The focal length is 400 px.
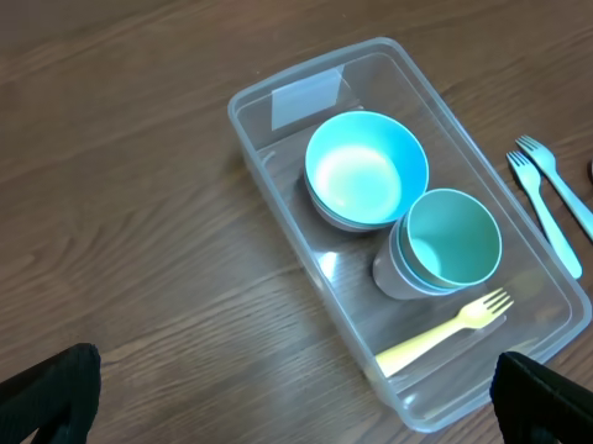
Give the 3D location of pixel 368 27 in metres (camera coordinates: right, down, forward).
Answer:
(0.095, -0.256, 0.526)

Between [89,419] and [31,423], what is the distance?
2.3 centimetres

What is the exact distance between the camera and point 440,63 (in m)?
0.517

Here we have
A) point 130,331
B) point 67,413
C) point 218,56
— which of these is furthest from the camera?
point 218,56

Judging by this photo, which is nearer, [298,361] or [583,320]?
[583,320]

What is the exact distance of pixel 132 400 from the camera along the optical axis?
1.178 feet

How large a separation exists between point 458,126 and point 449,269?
0.131 metres

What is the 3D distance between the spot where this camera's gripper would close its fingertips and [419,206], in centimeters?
25.2

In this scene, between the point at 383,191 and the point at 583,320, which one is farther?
the point at 383,191

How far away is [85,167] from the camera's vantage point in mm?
429

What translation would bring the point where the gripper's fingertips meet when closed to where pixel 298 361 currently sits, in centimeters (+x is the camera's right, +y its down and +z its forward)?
(0.2, 9.9, 28.6)

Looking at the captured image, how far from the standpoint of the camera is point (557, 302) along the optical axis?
33.7cm

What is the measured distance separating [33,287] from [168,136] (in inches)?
8.06

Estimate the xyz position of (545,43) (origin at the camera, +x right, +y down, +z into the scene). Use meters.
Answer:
(0.341, -0.245, 0.543)

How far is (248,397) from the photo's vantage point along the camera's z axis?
36.7cm

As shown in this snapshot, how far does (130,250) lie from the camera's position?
40.3 centimetres

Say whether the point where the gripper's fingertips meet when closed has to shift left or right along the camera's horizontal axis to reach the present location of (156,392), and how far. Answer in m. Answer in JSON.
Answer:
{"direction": "left", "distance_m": 0.127}

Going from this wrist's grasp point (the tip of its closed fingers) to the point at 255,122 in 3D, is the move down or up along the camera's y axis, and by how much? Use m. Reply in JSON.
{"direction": "up", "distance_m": 0.133}

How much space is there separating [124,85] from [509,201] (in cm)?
42.9

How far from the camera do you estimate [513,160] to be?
18.47 inches

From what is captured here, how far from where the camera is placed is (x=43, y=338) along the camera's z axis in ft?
1.213

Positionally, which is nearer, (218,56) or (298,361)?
(298,361)

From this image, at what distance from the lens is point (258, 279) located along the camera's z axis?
1.327 feet

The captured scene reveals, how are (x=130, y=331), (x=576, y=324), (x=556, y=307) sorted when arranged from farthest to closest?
(x=130, y=331)
(x=556, y=307)
(x=576, y=324)

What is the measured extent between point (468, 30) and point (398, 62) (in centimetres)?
22.5

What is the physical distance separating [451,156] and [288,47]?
25.4cm

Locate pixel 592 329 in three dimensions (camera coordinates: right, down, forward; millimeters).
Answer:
(310, 113, 415)
